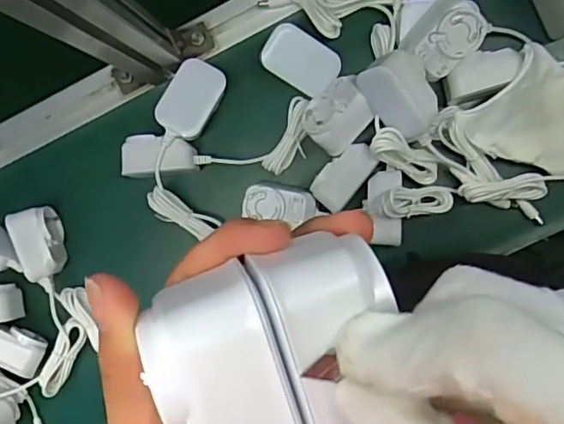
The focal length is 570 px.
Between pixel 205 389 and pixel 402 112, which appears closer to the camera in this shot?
pixel 205 389

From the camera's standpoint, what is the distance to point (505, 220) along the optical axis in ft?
1.749

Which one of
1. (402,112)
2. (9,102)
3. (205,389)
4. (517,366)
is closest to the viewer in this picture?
(517,366)

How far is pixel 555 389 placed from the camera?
0.121m

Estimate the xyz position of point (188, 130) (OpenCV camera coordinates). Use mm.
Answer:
(-87, -75, 525)

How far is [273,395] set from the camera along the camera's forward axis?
0.155m

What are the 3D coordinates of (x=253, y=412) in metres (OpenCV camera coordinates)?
(-0.008, 0.055, 0.156)

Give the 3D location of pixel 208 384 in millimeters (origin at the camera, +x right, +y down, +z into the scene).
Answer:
(-20, 46, 152)

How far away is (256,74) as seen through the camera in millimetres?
550

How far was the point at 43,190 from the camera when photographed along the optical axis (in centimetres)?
58.0

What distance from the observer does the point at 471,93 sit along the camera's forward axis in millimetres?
503

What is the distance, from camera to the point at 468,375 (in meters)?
0.124

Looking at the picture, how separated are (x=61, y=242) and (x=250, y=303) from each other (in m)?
0.458

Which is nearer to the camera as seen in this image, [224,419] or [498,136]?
[224,419]

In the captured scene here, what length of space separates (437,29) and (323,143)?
0.135m

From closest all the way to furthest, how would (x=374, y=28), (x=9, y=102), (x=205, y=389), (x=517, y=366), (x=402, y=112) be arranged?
(x=517, y=366) → (x=205, y=389) → (x=402, y=112) → (x=374, y=28) → (x=9, y=102)

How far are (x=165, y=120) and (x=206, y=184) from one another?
8.0 centimetres

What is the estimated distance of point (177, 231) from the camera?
539 mm

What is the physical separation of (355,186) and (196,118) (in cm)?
15.9

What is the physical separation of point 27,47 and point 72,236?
0.199 metres

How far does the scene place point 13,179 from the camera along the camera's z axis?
1.913 feet

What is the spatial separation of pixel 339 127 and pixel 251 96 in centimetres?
10.2
